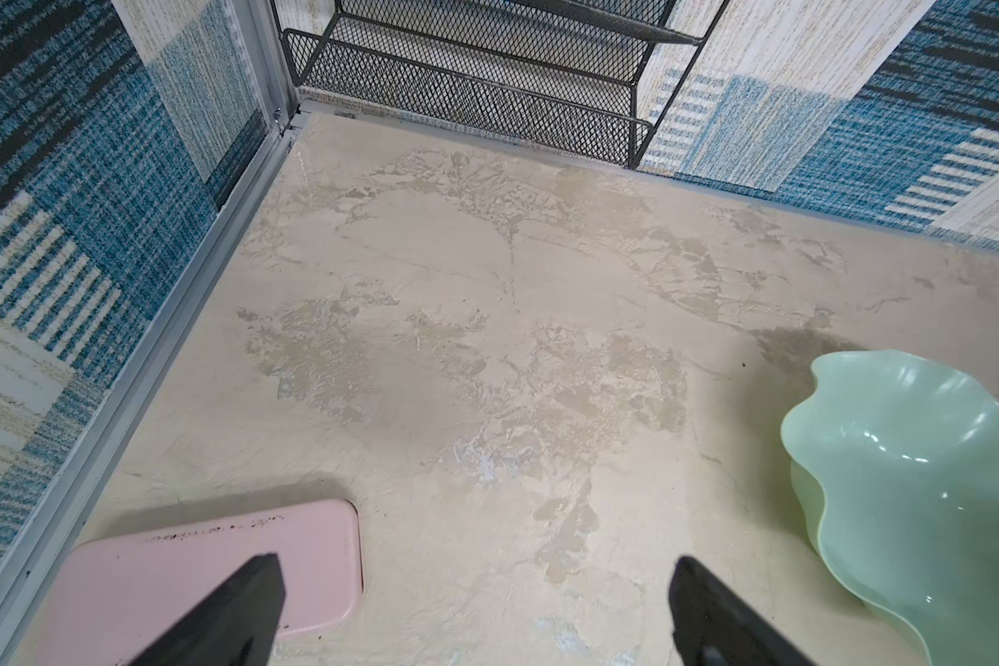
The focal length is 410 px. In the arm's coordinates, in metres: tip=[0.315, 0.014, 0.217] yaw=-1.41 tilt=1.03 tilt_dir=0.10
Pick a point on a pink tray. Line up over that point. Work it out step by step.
Pink tray: pixel (128, 585)
Going straight down, the gripper lands at: (434, 607)
Offset right in the picture ≈ -0.172 m
Offset up in the picture ≈ 0.010 m
Picture right, in the arm's axes = (cos(yaw), sin(yaw)) = (cos(-1.41), sin(-1.41)) = (0.160, -0.987)
Picture up, in the arm's axes = (-sin(yaw), cos(yaw)) = (0.987, 0.160)
Move = offset right * picture right + offset up * picture up = -0.172 * (0.160, -0.987) + 0.010 * (0.987, 0.160) = (-0.018, 0.171) m
Goal = tip + move = (0.315, 0.014) + (-0.018, 0.171) = (0.297, 0.185) m
Length of the move = sqrt((-0.018)^2 + 0.171^2) = 0.172 m
Lined up before moving (within 0.02 m)? 0.172 >= 0.02, so no
